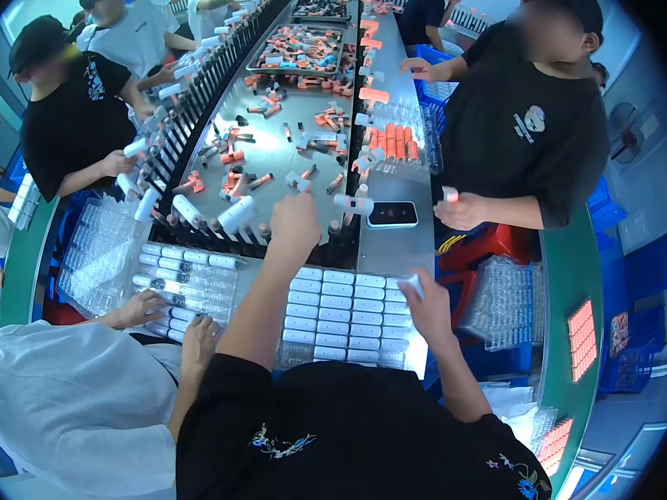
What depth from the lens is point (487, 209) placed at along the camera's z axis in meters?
0.556

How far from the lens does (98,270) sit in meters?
0.500

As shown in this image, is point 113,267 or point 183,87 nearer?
point 113,267

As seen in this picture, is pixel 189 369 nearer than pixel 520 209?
Yes

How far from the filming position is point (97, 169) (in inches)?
20.27

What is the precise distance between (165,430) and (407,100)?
4.176 feet

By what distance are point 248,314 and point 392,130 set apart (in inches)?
31.08

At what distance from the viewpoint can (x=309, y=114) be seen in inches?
33.81

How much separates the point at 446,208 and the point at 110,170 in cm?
96.9

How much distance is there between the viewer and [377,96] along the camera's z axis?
0.582 meters

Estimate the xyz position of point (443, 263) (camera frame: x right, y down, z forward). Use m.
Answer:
(0.725, 0.085, 1.572)

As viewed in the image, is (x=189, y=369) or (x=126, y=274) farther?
(x=126, y=274)

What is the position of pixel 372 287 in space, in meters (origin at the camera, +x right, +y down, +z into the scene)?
(0.101, 0.095, 0.644)

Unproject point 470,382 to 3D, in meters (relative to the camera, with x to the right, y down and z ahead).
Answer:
(0.237, 0.223, 0.349)

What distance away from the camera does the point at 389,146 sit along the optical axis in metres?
0.799

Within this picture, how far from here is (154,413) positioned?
31.2 cm

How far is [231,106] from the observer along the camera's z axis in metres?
0.986

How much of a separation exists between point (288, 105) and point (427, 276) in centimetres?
82.4

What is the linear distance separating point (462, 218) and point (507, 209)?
14.4cm

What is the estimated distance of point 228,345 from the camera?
0.308 m

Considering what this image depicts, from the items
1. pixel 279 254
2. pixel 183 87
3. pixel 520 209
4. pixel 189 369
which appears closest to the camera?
pixel 279 254

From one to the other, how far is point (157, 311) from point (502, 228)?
4.933 ft

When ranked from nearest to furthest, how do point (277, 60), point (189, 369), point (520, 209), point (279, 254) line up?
point (279, 254) → point (189, 369) → point (520, 209) → point (277, 60)
